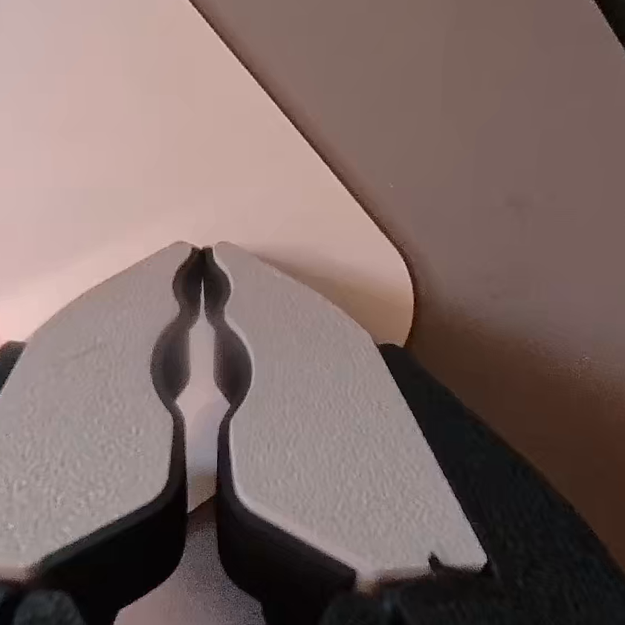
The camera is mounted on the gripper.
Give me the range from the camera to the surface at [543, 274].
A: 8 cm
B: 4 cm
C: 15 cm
C: 15 cm

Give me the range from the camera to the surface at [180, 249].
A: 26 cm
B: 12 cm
B: 12 cm

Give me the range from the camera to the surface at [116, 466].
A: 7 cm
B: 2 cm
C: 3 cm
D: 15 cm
A: 7 cm

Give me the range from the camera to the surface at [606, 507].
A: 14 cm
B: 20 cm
A: 14 cm

